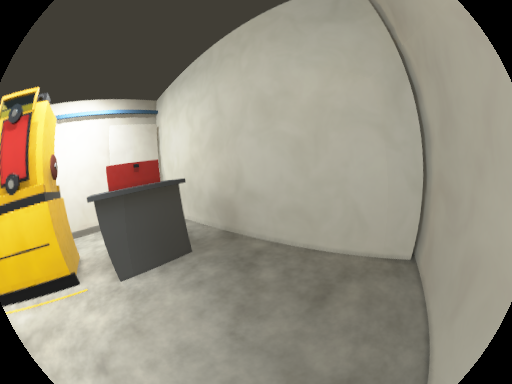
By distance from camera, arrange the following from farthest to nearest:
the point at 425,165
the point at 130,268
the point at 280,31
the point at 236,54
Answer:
the point at 236,54, the point at 280,31, the point at 130,268, the point at 425,165

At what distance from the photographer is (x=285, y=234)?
5.081 feet

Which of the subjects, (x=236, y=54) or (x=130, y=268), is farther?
(x=236, y=54)

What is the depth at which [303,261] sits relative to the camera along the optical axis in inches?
48.37

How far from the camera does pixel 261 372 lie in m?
0.391

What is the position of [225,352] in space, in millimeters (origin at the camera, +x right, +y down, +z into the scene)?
(-137, 723, 501)

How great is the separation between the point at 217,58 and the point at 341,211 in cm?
226.8

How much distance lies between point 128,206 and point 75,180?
2.394 metres

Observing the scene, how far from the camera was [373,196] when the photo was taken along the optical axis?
1009mm

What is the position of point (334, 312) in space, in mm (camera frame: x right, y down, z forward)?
(418, 641, 663)

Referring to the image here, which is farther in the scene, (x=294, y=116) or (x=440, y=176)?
(x=294, y=116)

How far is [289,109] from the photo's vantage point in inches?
50.58

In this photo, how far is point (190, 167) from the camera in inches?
93.09

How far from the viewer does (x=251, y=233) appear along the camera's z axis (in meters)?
1.824

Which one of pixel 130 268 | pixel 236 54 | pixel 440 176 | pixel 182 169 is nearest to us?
pixel 440 176

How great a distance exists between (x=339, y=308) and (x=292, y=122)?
1370 mm

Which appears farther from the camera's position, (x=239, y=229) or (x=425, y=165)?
(x=239, y=229)

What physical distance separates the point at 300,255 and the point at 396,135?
1.208 m

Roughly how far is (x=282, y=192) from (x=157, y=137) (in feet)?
10.212

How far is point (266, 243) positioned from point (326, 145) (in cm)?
108.1

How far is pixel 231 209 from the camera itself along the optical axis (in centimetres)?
195.2

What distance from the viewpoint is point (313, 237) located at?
54.00 inches

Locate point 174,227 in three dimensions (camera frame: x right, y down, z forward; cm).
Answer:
(-75.5, 32.9, 140.7)
